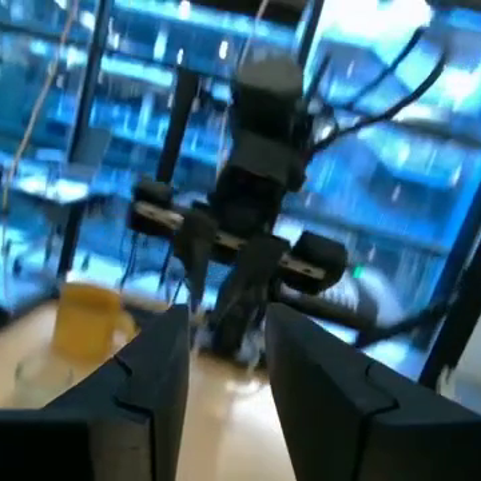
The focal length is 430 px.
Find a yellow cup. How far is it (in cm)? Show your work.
Location: (91, 318)
Opposite edges: (89, 362), (102, 288)
Size in pixels = √((102 - 89)² + (362 - 288)²) = 75 px
Actual size ≈ 12.0 cm
Distance from the camera = focal length × actual size / size in pixels = 430 × 12.0 / 75 = 68.8 cm
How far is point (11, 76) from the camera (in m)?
3.65
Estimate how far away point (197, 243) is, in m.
0.36
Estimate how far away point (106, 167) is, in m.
3.69
